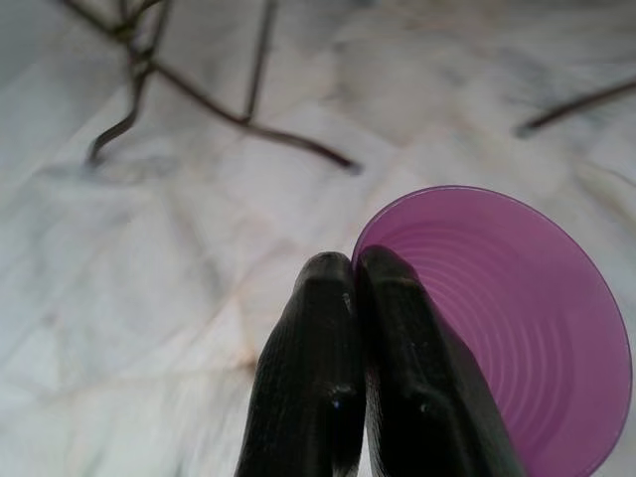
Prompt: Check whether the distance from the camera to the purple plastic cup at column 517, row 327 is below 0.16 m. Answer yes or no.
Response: yes

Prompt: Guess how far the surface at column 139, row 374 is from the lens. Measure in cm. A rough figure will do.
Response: about 76 cm

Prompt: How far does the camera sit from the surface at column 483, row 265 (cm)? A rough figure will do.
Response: about 13 cm

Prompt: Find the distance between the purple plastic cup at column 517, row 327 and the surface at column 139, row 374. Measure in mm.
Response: about 785 mm

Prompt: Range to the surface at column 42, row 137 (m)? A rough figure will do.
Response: about 1.00 m

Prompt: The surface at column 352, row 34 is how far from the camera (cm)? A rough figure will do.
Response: about 95 cm

